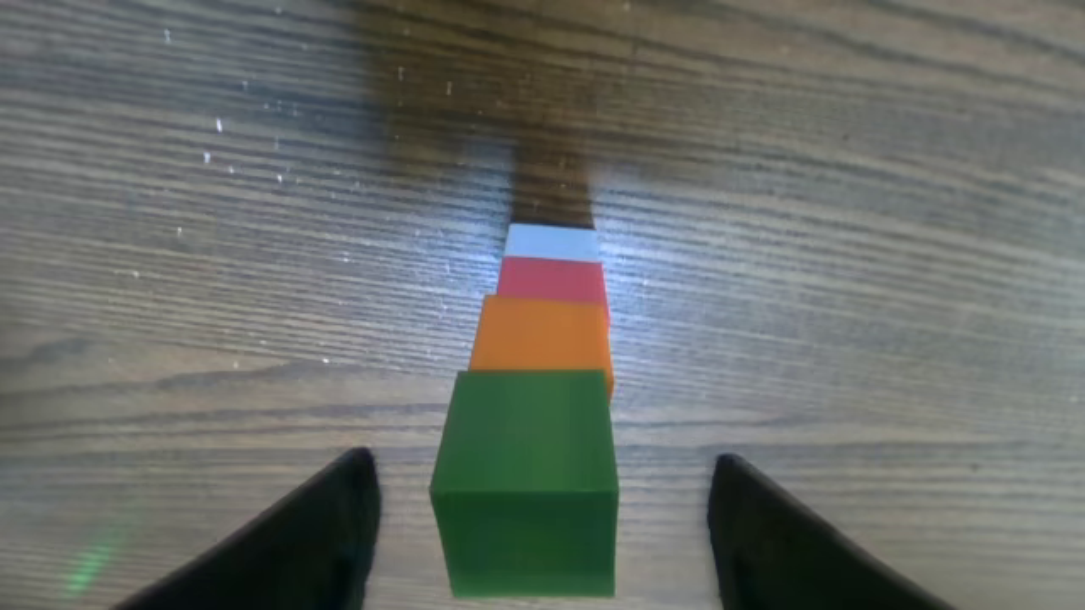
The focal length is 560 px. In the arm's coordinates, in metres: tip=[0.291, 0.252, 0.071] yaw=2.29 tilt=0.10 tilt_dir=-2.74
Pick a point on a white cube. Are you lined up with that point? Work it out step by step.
White cube: pixel (553, 243)
Going straight down, the gripper lands at: (545, 474)
Offset right in the image ≈ 0.000 m
Offset up in the image ≈ 0.014 m
Image right, in the arm's axes = (cos(yaw), sin(yaw)) = (cos(2.29), sin(2.29)) = (-0.659, 0.752)
Image up, in the arm's axes = (-sin(yaw), cos(yaw)) = (-0.752, -0.659)
Move = offset right × image right + offset up × image up = 0.000 × (-0.659, 0.752) + 0.014 × (-0.752, -0.659) = (-0.011, -0.009) m
New position = tip + move = (0.291, 0.252) + (-0.011, -0.009) = (0.280, 0.243) m
Length of the move = √((-0.011)² + (-0.009)²) = 0.014 m
Lined up (within 0.02 m)? 0.014 < 0.02, so yes
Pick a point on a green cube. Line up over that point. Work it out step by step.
Green cube: pixel (526, 480)
Going straight down, the gripper lands at: (545, 474)
Offset right in the image ≈ -0.001 m
Offset up in the image ≈ 0.016 m
Image right, in the arm's axes = (cos(yaw), sin(yaw)) = (cos(2.29), sin(2.29)) = (-0.659, 0.752)
Image up, in the arm's axes = (-sin(yaw), cos(yaw)) = (-0.752, -0.659)
Move = offset right × image right + offset up × image up = -0.001 × (-0.659, 0.752) + 0.016 × (-0.752, -0.659) = (-0.011, -0.011) m
New position = tip + move = (0.291, 0.252) + (-0.011, -0.011) = (0.280, 0.241) m
Length of the move = √((-0.011)² + (-0.011)²) = 0.016 m
Already lined up (within 0.02 m)? 0.016 < 0.02, so yes
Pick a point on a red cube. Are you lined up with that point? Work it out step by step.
Red cube: pixel (550, 282)
Going straight down, the gripper lands at: (545, 474)
Offset right in the image ≈ 0.000 m
Offset up in the image ≈ 0.016 m
Image right, in the arm's axes = (cos(yaw), sin(yaw)) = (cos(2.29), sin(2.29)) = (-0.659, 0.752)
Image up, in the arm's axes = (-sin(yaw), cos(yaw)) = (-0.752, -0.659)
Move = offset right × image right + offset up × image up = 0.000 × (-0.659, 0.752) + 0.016 × (-0.752, -0.659) = (-0.012, -0.011) m
New position = tip + move = (0.291, 0.252) + (-0.012, -0.011) = (0.279, 0.241) m
Length of the move = √((-0.012)² + (-0.011)²) = 0.016 m
Lined up (within 0.02 m)? 0.016 < 0.02, so yes
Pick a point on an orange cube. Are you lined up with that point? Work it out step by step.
Orange cube: pixel (543, 336)
Going straight down, the gripper lands at: (545, 474)
Offset right in the image ≈ 0.000 m
Offset up in the image ≈ 0.016 m
Image right, in the arm's axes = (cos(yaw), sin(yaw)) = (cos(2.29), sin(2.29)) = (-0.659, 0.752)
Image up, in the arm's axes = (-sin(yaw), cos(yaw)) = (-0.752, -0.659)
Move = offset right × image right + offset up × image up = 0.000 × (-0.659, 0.752) + 0.016 × (-0.752, -0.659) = (-0.012, -0.011) m
New position = tip + move = (0.291, 0.252) + (-0.012, -0.011) = (0.279, 0.241) m
Length of the move = √((-0.012)² + (-0.011)²) = 0.016 m
Lined up (within 0.02 m)? 0.016 < 0.02, so yes
